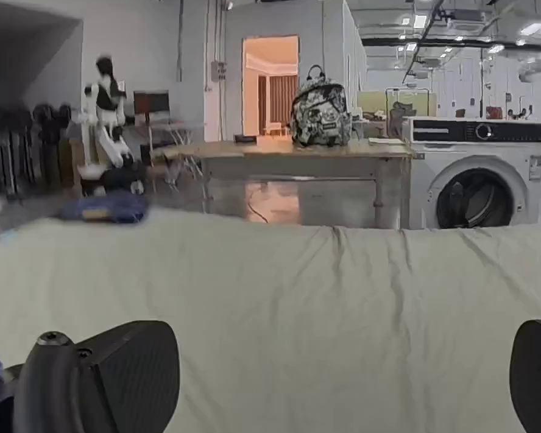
Input: I'd like the distance from the camera to the point at (x=279, y=108). Use millimetres.
Output: The depth of the point at (x=279, y=108) is 6648 millimetres.
Input: Which sits further from the lens, the point at (x=58, y=199) or the point at (x=206, y=170)?
Output: Looking at the point at (x=206, y=170) and the point at (x=58, y=199), the one further back is the point at (x=58, y=199).
Input: Is the point at (x=183, y=384) further away from the camera than the point at (x=286, y=318)? Answer yes or no.
Output: no
Input: Depth of the point at (x=508, y=275) from the viewer in millimetres?
Output: Judging by eye, the point at (x=508, y=275) is 528 millimetres from the camera.
Input: What's the spatial distance between the point at (x=508, y=275) and the point at (x=183, y=384) in millimetres?
Output: The real-world distance between the point at (x=508, y=275) and the point at (x=183, y=384) is approximately 555 millimetres.
Input: Tell me how far into the scene the point at (x=415, y=307) sits, measured from the camera. Use millimetres.
Output: The distance from the camera to the point at (x=415, y=307) is 489 millimetres.
